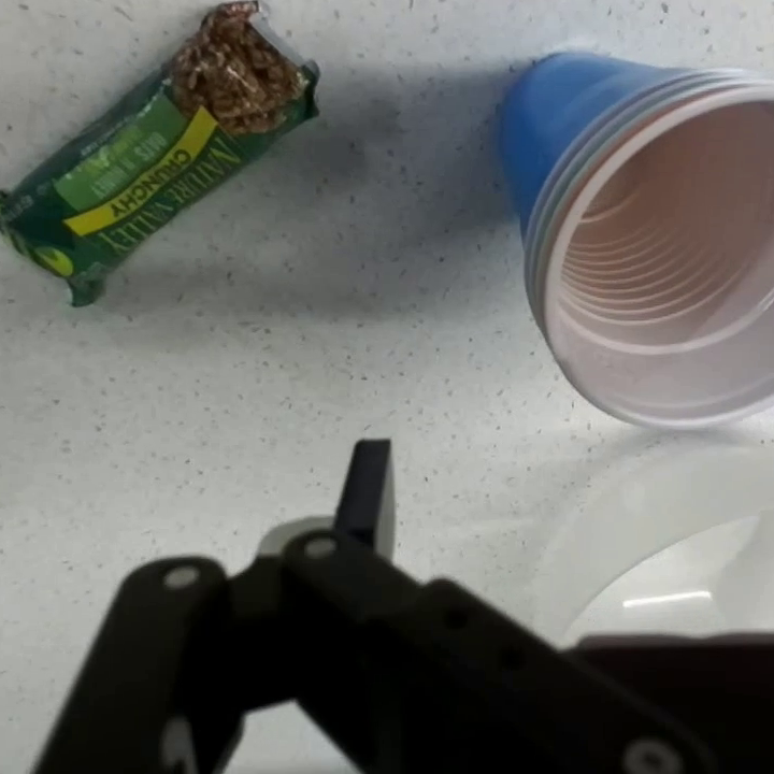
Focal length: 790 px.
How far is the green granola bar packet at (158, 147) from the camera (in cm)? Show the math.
Physical size ≈ 12.0 cm
Endpoints: (28, 257), (283, 43)
Size in the image = √((283 − 28)² + (257 − 43)²) = 333 px
Depth = focal length × physical size ÷ size in the image = 790 × 12.0 ÷ 333 = 28.5 cm
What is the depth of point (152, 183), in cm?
27.2
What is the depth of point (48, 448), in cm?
35.5
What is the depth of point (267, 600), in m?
0.113
